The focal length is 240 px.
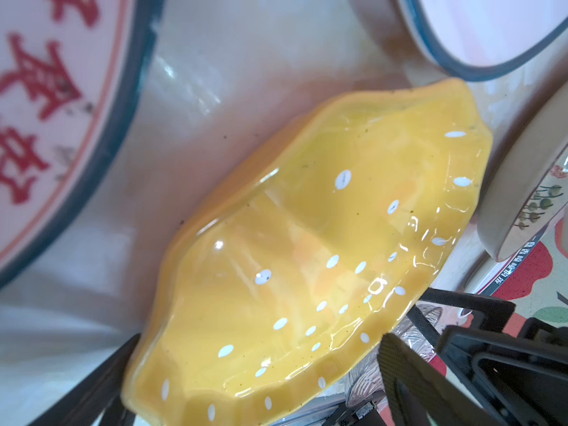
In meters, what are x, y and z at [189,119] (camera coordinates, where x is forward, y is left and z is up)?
(0.064, 0.027, 0.024)

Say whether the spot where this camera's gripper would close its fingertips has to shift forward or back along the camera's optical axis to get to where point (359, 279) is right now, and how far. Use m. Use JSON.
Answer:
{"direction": "forward", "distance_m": 0.041}

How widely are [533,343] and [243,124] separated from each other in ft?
0.50

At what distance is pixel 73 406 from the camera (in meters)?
0.06

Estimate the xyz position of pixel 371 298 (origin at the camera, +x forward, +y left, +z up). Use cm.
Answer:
(15.1, -5.3, -4.9)

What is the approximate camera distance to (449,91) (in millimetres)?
81

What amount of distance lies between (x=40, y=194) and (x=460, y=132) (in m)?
0.13

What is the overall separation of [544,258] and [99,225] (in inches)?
34.36

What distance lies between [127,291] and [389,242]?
124 mm

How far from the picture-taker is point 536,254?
2.066 ft

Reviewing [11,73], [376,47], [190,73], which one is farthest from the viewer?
[376,47]

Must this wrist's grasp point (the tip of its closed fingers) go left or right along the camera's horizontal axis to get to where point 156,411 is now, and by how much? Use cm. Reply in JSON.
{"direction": "left", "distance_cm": 3.8}

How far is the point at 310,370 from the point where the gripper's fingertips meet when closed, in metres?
0.07

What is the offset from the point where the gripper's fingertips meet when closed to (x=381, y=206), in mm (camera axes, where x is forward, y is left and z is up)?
(21, -54, 52)

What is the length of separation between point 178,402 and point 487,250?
263 mm

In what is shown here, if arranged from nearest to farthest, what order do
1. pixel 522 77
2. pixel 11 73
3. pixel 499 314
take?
pixel 11 73 < pixel 522 77 < pixel 499 314

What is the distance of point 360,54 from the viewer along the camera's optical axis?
0.267 feet

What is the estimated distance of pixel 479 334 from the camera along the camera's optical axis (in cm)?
12.2

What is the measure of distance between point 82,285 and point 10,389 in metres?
0.05

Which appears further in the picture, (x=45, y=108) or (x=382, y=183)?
(x=382, y=183)

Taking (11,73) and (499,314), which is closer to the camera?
(11,73)

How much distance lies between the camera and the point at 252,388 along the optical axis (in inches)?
5.11

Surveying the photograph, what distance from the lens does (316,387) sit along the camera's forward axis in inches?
5.60

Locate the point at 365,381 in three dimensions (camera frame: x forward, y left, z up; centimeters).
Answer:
(37.2, -12.0, -23.4)

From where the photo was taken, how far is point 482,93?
141 mm

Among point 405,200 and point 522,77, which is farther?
point 522,77

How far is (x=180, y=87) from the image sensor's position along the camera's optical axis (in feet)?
0.19
